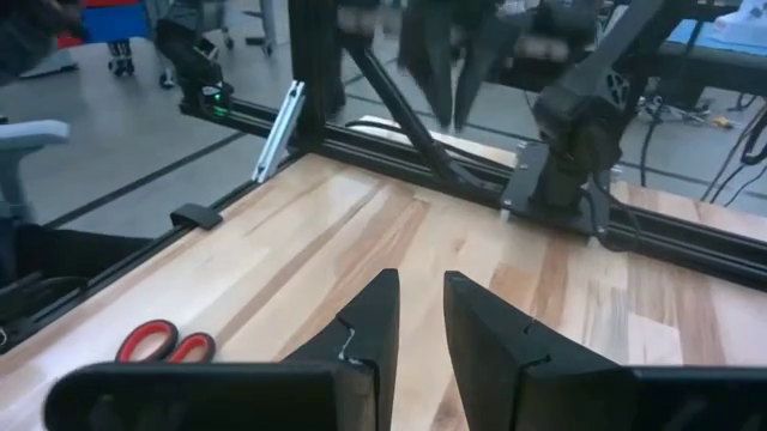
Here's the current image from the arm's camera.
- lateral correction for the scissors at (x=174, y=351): left
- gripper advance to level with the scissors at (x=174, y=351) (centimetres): 15.4
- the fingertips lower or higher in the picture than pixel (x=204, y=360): higher
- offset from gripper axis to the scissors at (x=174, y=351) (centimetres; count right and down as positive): -17.8, 15.2
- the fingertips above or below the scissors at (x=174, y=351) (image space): above
